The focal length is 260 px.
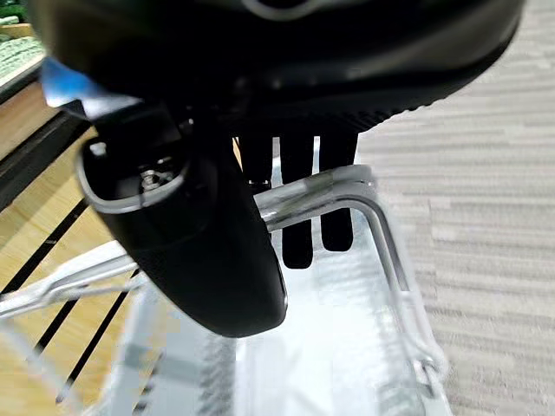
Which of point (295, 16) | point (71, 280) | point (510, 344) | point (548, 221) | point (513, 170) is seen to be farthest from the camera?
point (513, 170)

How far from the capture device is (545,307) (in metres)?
0.550

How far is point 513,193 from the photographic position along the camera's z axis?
29.39 inches

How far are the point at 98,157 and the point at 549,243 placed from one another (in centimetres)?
91.3

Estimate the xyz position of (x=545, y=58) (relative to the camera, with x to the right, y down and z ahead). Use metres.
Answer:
(1.149, -0.676, 1.082)

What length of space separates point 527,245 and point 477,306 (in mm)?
216

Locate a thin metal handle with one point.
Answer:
[330, 190]

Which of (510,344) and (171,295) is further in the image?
(510,344)

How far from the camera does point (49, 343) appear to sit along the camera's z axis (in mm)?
410

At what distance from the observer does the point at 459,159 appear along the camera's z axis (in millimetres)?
891

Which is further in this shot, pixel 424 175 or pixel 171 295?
pixel 424 175

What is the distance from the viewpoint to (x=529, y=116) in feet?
2.997

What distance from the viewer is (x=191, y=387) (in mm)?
299

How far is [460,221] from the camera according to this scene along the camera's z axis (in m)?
0.745

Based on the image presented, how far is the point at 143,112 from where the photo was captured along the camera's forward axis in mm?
55

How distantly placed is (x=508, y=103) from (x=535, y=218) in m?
0.567

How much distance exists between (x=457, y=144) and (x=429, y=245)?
18.11 inches

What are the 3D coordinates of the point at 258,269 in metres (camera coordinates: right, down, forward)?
(-0.005, 0.016, 0.077)
